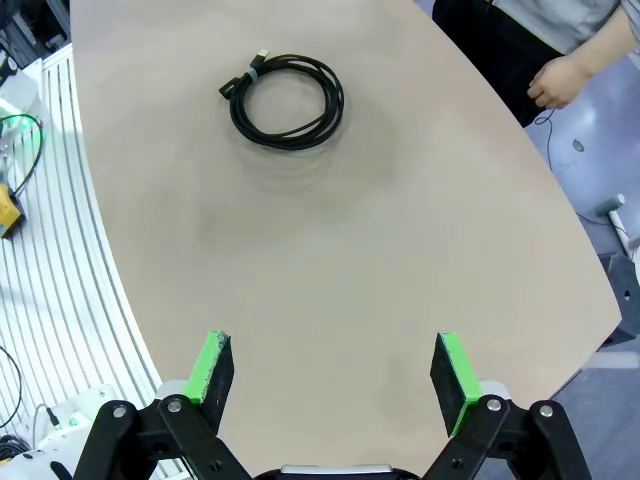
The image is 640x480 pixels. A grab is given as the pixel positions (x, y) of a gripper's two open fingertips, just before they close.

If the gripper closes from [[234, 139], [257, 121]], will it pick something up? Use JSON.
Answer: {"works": true}

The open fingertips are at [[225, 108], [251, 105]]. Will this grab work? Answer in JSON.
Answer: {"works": true}

